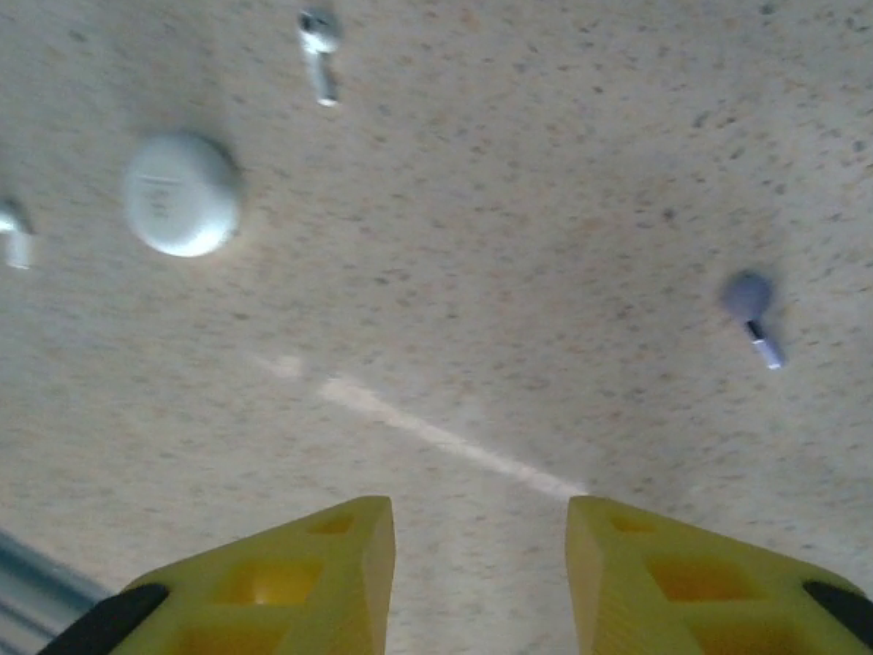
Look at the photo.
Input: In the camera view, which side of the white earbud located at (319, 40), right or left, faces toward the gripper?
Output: Right.
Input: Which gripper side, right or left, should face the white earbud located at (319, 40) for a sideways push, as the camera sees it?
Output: Left.
